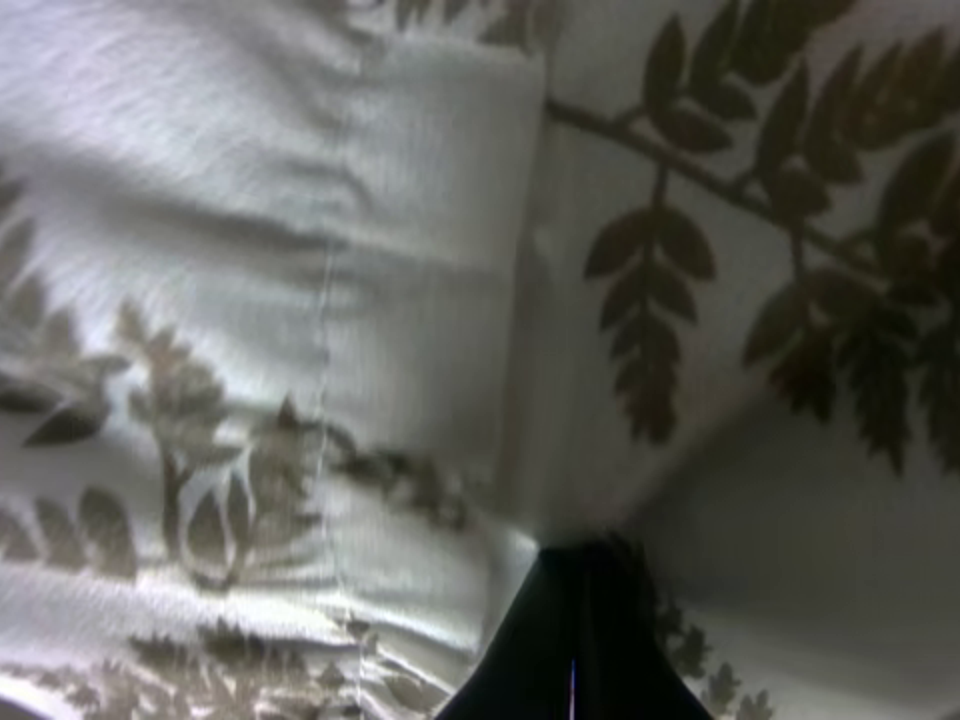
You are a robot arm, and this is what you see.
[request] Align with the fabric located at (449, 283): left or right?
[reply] For the fabric located at (449, 283), it's left.
